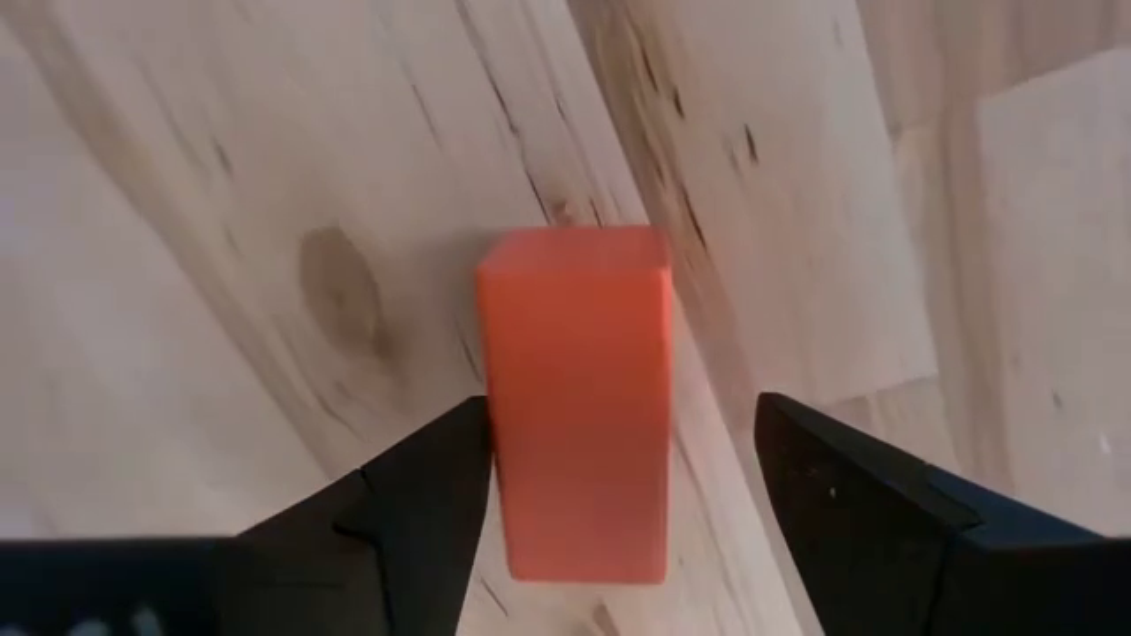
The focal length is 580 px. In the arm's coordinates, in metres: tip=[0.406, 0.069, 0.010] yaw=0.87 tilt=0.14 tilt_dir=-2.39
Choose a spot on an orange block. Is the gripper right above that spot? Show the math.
Orange block: pixel (575, 398)
Going straight down, the gripper lands at: (633, 417)
Offset right in the picture ≈ -0.008 m
Offset up in the picture ≈ 0.011 m
Picture right, in the arm's axes = (cos(yaw), sin(yaw)) = (cos(0.87), sin(0.87)) = (0.645, 0.764)
Picture up, in the arm's axes = (-sin(yaw), cos(yaw)) = (-0.764, 0.645)
Move = offset right · picture right + offset up · picture up = -0.008 · (0.645, 0.764) + 0.011 · (-0.764, 0.645) = (-0.014, 0.001) m
Target = tip + move = (0.406, 0.069) + (-0.014, 0.001) = (0.392, 0.070) m
Distance to move = √((-0.014)² + 0.001²) = 0.014 m
Lined up (within 0.02 m)? 0.014 < 0.02, so yes
